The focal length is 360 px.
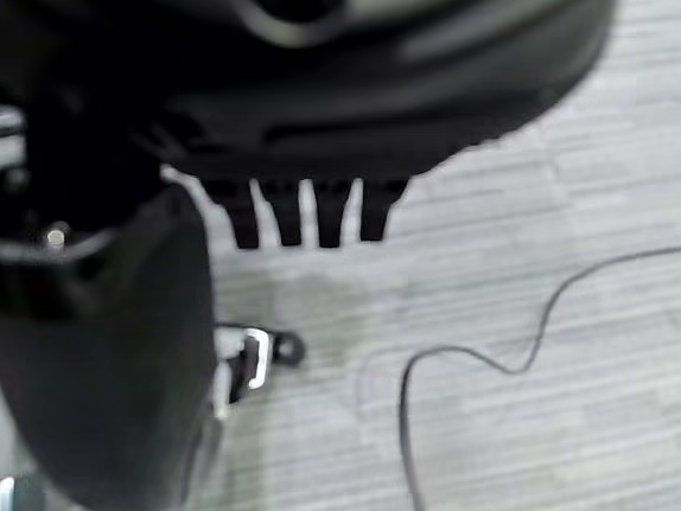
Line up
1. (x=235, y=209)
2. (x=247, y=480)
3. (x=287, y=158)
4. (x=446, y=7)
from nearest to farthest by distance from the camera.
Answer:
1. (x=446, y=7)
2. (x=287, y=158)
3. (x=235, y=209)
4. (x=247, y=480)

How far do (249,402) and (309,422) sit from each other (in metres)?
0.098

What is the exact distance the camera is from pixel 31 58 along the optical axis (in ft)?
0.148

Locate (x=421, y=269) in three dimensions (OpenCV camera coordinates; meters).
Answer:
(0.135, 0.025, 0.605)

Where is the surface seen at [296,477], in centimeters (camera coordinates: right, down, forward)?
(-6.4, 31.7, 51.0)

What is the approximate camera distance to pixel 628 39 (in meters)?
0.712

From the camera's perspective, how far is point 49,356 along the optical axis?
62mm

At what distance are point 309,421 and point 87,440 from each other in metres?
0.508

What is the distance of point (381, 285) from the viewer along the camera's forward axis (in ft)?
1.974

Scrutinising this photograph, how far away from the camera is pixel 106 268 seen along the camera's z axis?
60 mm

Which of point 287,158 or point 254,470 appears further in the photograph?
point 254,470

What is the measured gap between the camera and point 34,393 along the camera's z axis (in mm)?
65

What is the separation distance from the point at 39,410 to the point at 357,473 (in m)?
0.528

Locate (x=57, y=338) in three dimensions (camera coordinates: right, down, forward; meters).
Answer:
(-0.049, 0.014, 0.061)

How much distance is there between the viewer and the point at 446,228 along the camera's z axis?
2.058ft

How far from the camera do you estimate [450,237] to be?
2.039ft

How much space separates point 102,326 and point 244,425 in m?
0.547

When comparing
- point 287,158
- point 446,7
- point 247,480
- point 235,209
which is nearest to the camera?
point 446,7

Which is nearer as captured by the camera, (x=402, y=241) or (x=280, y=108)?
(x=280, y=108)

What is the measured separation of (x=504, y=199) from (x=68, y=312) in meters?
0.673

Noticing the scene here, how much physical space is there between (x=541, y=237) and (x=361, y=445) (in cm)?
44.0

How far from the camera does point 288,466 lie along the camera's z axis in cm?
51.6

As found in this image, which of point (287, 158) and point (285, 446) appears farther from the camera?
point (285, 446)
